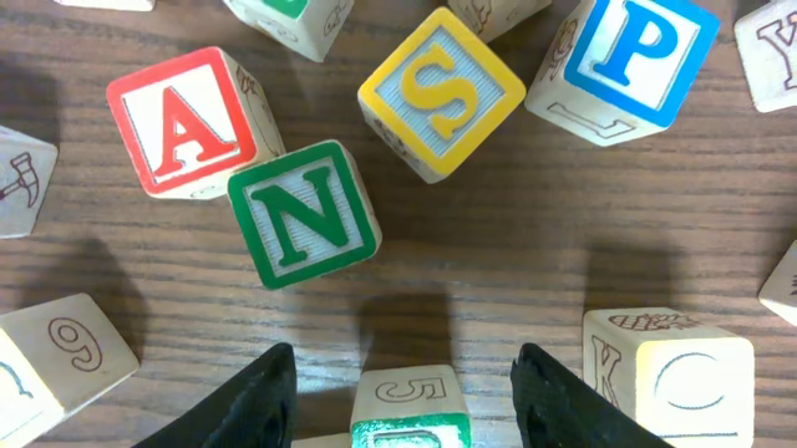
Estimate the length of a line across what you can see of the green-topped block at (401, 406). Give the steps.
Actual size ~ 2.9 cm
Edges: (354, 406), (466, 406)
Apparent size = 466 - 354 = 112 px
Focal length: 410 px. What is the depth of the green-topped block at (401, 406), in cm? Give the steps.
Depth = focal length * actual size / apparent size = 410 * 2.9 / 112 = 10.6 cm
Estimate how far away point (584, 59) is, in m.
0.095
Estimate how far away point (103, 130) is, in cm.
12.2
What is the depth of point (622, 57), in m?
0.095
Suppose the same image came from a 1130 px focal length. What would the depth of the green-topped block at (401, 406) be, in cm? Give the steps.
Depth = focal length * actual size / apparent size = 1130 * 2.9 / 112 = 29.3 cm
